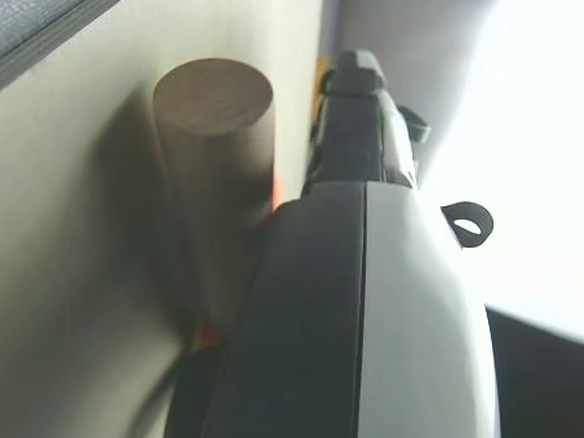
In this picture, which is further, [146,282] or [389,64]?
[389,64]

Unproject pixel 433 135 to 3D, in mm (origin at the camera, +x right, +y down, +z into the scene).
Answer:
(118, -70, 363)

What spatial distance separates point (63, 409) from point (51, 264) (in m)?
0.041

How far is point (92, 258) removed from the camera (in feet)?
0.310

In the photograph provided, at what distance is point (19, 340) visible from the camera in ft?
0.261

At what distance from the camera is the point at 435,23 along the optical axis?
0.298m

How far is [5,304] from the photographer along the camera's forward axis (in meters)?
0.074

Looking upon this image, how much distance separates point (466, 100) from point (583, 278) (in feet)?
0.849

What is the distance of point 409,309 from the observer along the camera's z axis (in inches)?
2.42

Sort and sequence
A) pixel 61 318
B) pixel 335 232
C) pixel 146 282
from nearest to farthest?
pixel 335 232
pixel 61 318
pixel 146 282

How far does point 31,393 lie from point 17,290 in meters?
0.026

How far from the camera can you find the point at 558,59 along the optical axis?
30.4cm

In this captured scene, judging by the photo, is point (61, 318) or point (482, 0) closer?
point (61, 318)

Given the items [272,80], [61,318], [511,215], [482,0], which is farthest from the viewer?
[511,215]

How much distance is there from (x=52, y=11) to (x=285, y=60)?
0.420ft

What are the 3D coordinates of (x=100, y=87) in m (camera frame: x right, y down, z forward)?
(-0.037, -0.025, 0.082)

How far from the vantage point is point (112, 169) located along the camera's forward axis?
0.093 meters

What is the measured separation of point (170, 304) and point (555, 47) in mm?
311

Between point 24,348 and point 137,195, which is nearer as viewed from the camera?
point 24,348

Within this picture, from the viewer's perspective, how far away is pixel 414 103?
0.345m

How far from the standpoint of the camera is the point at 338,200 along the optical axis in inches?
2.92

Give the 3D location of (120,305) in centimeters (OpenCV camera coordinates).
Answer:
(-4.5, 2.3, 11.2)
